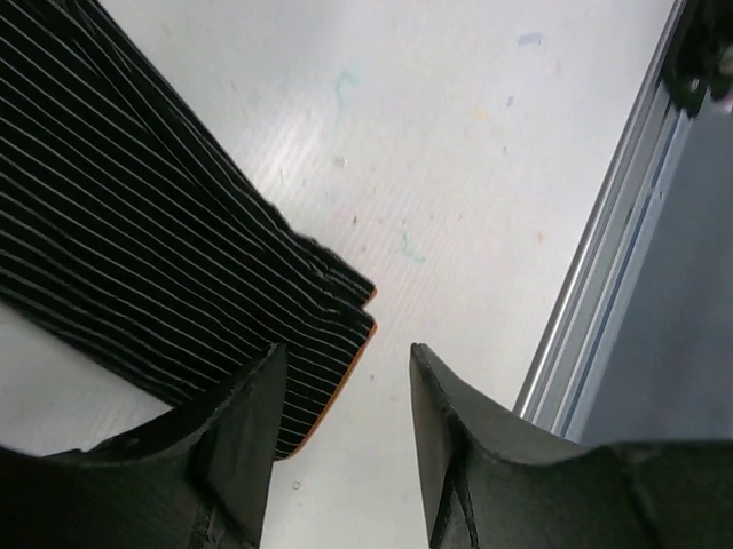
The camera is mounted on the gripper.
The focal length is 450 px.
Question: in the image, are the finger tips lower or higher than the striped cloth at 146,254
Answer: lower

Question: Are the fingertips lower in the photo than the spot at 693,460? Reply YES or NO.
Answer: NO

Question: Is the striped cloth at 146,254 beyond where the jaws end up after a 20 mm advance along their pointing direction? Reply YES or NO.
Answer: YES

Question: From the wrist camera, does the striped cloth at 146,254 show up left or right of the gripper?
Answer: left

